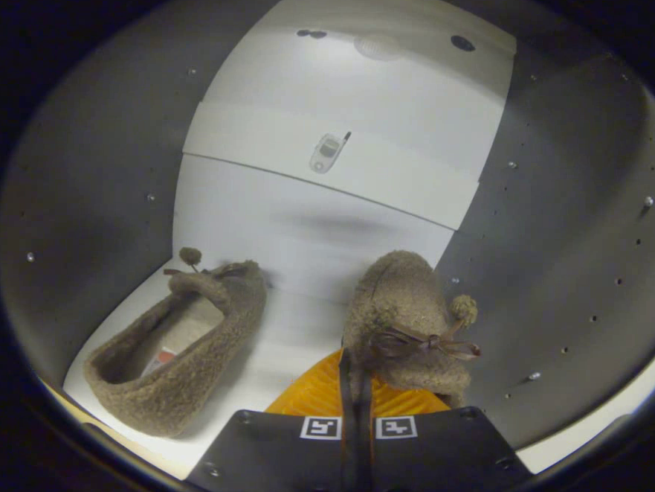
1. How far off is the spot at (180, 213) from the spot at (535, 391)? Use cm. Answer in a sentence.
The direct distance between the spot at (535, 391) and the spot at (180, 213) works out to 41.2 centimetres.
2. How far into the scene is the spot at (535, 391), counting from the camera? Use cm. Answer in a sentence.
The spot at (535, 391) lies at roughly 8.6 centimetres from the camera.
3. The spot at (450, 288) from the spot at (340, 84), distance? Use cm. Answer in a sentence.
From the spot at (450, 288) to the spot at (340, 84) it is 30.3 centimetres.
